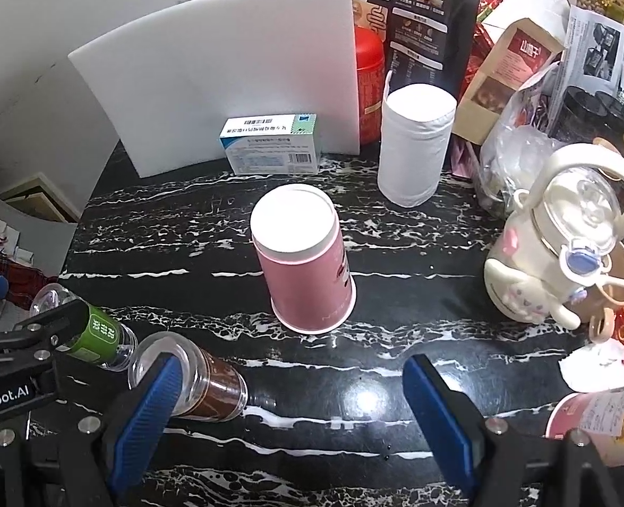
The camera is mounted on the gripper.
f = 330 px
the surface at 469,136 or the surface at 499,149 in front = The surface at 499,149
distance the surface at 531,151 to the surface at 469,136 = 118 mm
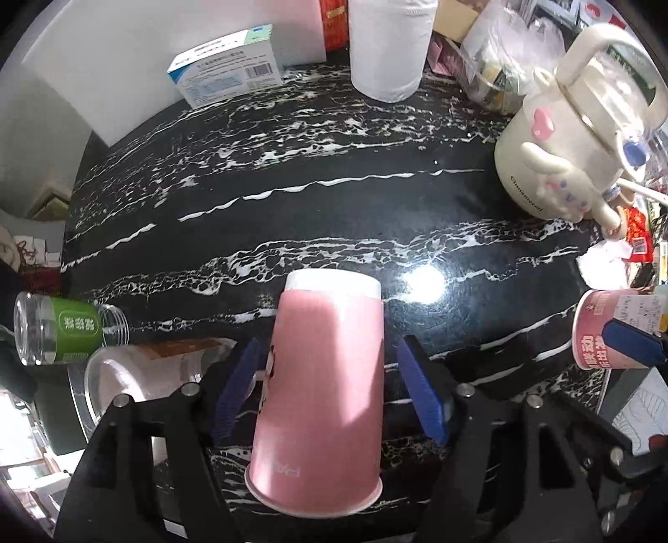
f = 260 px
the surface at 301,137 or the surface at 455,328 in front = The surface at 455,328
distance the surface at 455,328 to the surface at 358,432 = 113 mm
